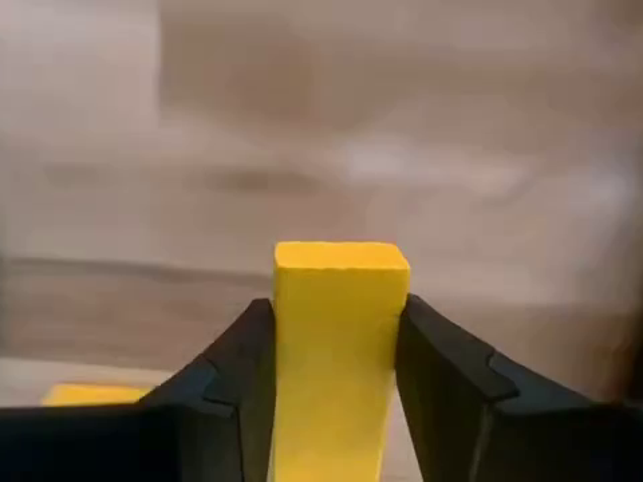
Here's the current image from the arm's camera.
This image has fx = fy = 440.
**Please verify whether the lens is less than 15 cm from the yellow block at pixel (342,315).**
Yes.

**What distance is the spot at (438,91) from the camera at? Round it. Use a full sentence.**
From the lens, the spot at (438,91) is about 15 cm away.

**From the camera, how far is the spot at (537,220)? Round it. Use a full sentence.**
The spot at (537,220) lies at roughly 17 cm from the camera.

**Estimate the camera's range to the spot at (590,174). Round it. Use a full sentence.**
The spot at (590,174) lies at roughly 16 cm from the camera.

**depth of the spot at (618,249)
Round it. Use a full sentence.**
Seen from the camera, the spot at (618,249) lies at a depth of 17 cm.

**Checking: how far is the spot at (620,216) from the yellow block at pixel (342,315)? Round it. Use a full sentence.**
The Euclidean distance from the spot at (620,216) to the yellow block at pixel (342,315) measures 14 cm.

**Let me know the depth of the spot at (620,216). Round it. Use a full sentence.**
From the lens, the spot at (620,216) is about 17 cm away.

